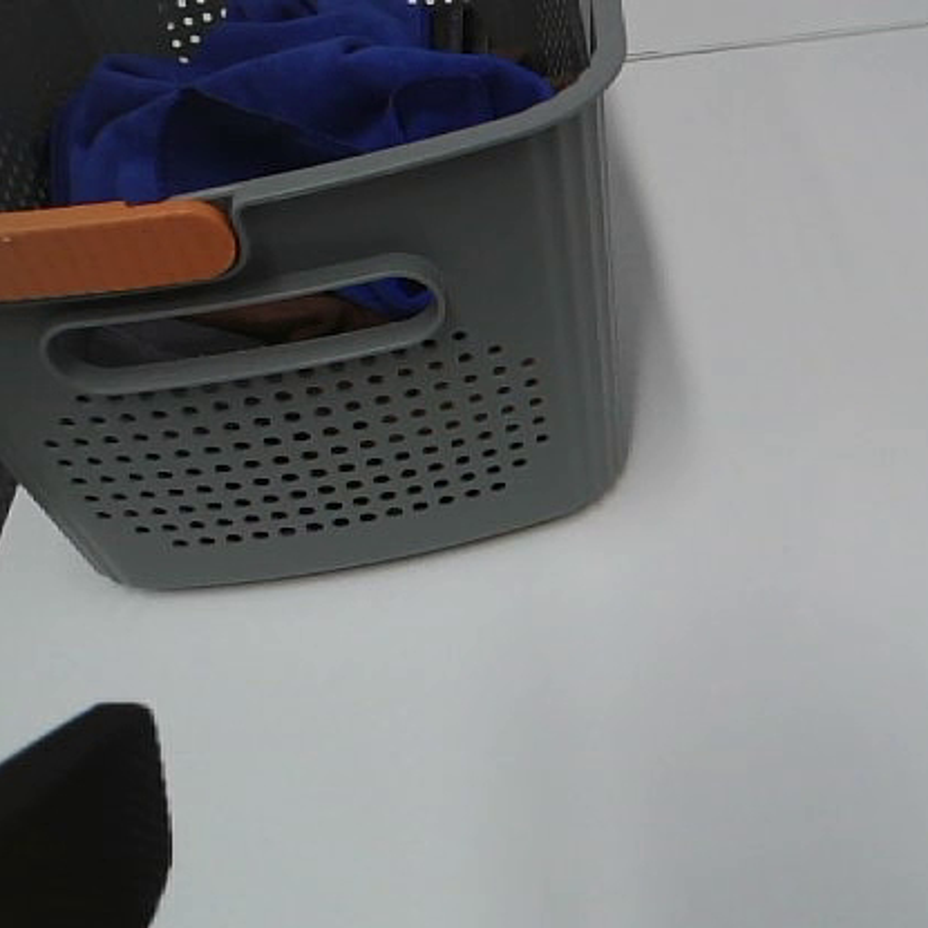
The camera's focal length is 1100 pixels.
If the robot was trying to centre the orange handle @ [57, 249], did its aim overshoot to the left? Answer in JSON. Answer: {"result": "no"}
If this photo were printed on thin paper and viewed from the front, which side would the orange handle @ [57, 249] be on, left or right? Answer in JSON. Answer: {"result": "left"}
